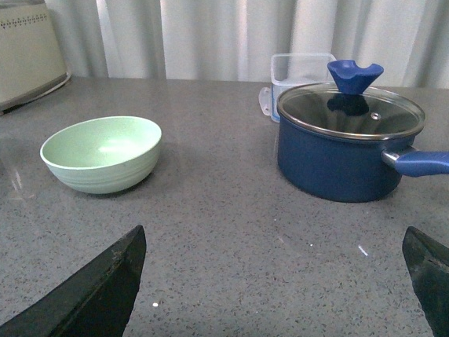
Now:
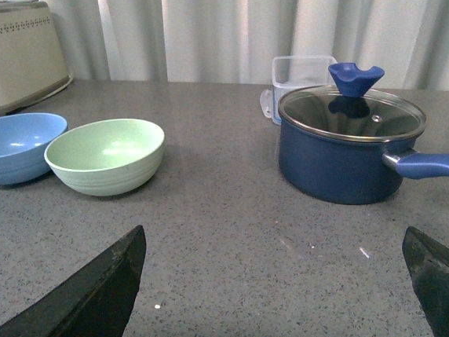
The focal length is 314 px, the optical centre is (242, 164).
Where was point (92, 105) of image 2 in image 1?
[90, 103]
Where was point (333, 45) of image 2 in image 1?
[332, 43]
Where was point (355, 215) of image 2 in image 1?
[353, 213]
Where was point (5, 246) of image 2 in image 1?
[2, 244]
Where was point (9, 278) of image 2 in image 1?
[6, 276]
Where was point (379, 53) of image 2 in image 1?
[378, 51]
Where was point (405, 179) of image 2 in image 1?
[404, 177]
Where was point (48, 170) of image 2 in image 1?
[44, 167]
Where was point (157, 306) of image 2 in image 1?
[155, 304]
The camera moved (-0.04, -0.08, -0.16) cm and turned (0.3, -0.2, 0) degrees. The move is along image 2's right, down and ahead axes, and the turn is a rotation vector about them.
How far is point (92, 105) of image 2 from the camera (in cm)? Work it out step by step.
In image 1: (90, 103)
Lens distortion: small
Corrected for the turn = (90, 103) rotated by (-0.3, 0.2, 0) degrees = (92, 105)
Disparity in x = 92 − 92 = 0 px, too small to triangulate
Depth by eye ≈ 64.9 cm
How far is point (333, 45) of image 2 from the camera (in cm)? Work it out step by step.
In image 1: (332, 43)
Lens distortion: small
Corrected for the turn = (332, 43) rotated by (-0.3, 0.2, 0) degrees = (333, 45)
Disparity in x = 333 − 333 = 0 px, too small to triangulate
Depth by eye ≈ 72.5 cm
